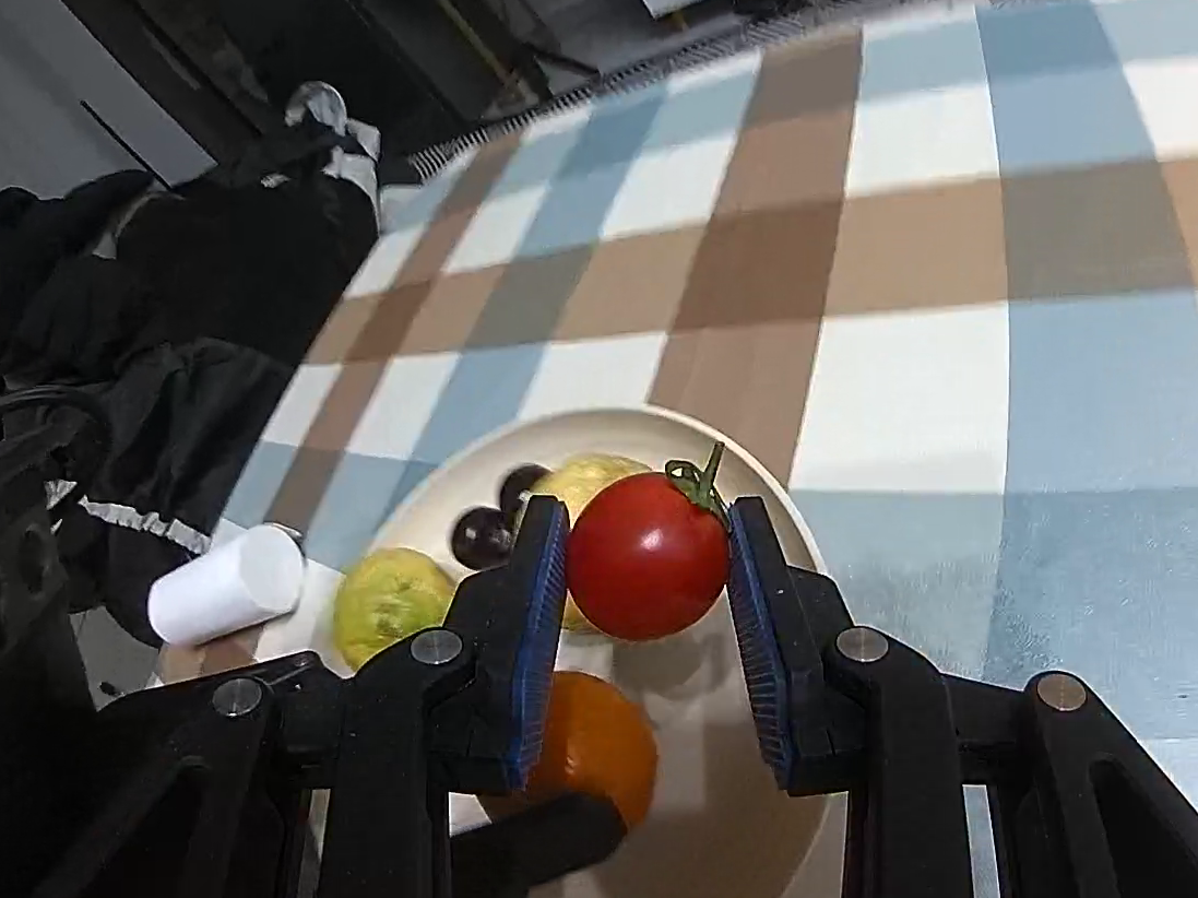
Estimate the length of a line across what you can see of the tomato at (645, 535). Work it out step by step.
True size ≈ 2.9 cm
Opposite edges: (642, 474), (651, 638)
Size in the image = sqrt((651 - 642)^2 + (638 - 474)^2) = 164 px
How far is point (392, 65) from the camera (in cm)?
179.7
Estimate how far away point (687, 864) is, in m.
0.135
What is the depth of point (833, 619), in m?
0.084
